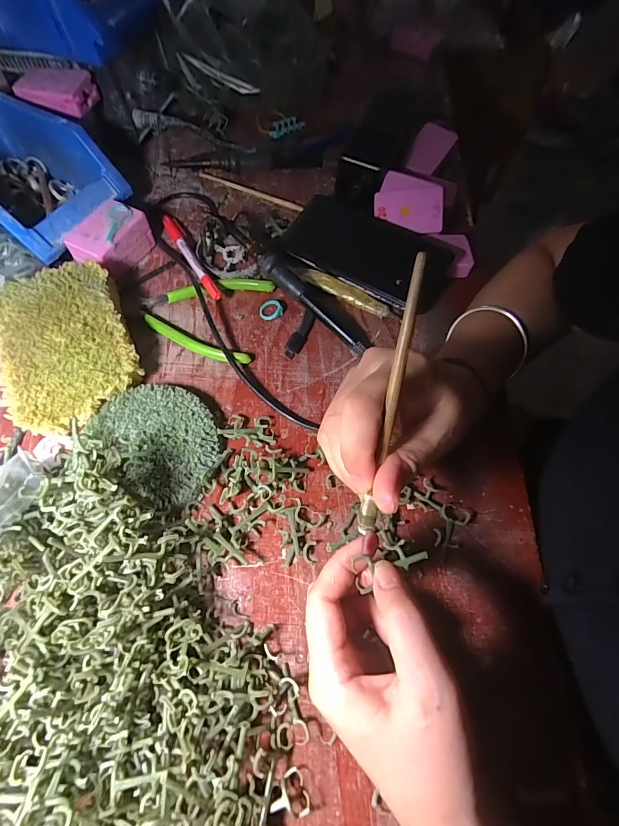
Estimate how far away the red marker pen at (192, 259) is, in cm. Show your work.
Edge pixels: (163, 214), (219, 300)
Real size across the line of sight ≈ 10.3 cm
Size in pixels = √((219 - 163)² + (300 - 214)²) = 103 px
Focal length ≈ 400 px
Distance = focal length · real size / size in pixels = 400 · 10.3 / 103 = 40.0 cm
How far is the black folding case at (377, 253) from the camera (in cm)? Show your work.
Edge pixels: (297, 216), (443, 290)
Real size across the line of sight ≈ 16.9 cm
Size in pixels = √((443 - 297)² + (290 - 216)²) = 164 px
Distance = focal length · real size / size in pixels = 400 · 16.9 / 164 = 41.2 cm
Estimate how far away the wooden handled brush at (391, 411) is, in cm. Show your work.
Edge pixels: (419, 251), (364, 535)
Real size across the line of sight ≈ 13.9 cm
Size in pixels = √((419 - 364)² + (535 - 251)²) = 289 px
Distance = focal length · real size / size in pixels = 400 · 13.9 / 289 = 19.2 cm
